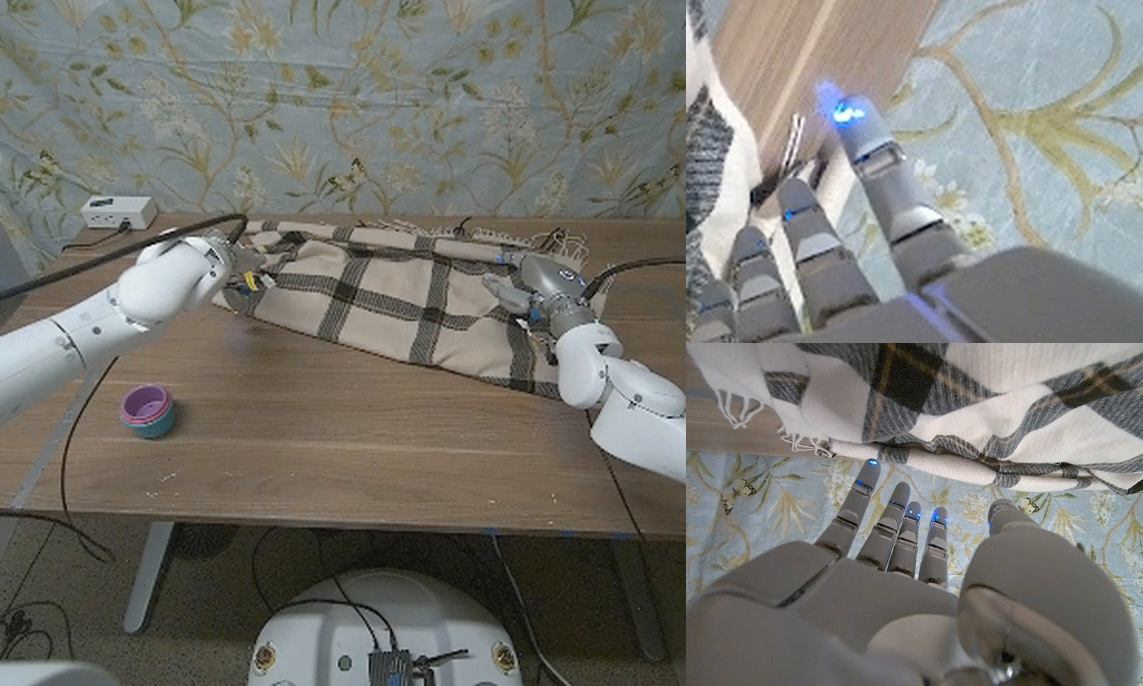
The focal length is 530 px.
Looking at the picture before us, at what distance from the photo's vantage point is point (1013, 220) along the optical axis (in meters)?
0.465

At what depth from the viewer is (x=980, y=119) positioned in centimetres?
48.8

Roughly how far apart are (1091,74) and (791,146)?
0.239 m

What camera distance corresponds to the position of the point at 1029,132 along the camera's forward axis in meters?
0.478

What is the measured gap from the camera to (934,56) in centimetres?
50.8

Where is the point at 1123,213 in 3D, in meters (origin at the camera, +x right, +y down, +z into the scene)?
(0.134, 0.029, 0.455)

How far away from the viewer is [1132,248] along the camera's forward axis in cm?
44.9

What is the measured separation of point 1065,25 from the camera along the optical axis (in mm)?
493

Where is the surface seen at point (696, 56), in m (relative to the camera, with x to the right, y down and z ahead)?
(-0.095, -0.049, 0.226)

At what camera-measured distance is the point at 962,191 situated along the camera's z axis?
47.6 centimetres

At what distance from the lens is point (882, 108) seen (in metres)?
0.495

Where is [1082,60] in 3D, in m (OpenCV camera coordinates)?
(0.115, -0.076, 0.484)

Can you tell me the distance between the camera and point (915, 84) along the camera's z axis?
506 millimetres
